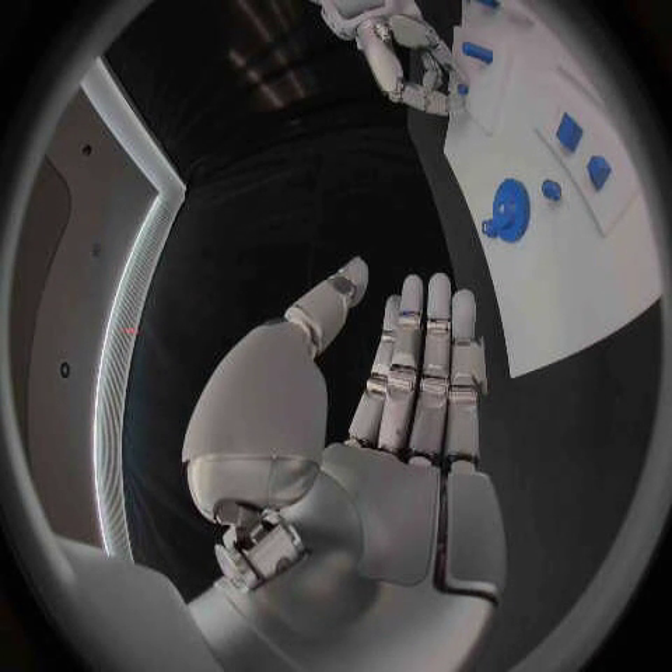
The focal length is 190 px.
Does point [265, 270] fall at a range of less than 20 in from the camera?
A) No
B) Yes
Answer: A)
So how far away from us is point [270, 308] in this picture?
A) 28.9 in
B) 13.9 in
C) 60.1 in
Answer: A)
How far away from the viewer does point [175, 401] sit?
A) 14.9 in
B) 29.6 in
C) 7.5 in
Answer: B)
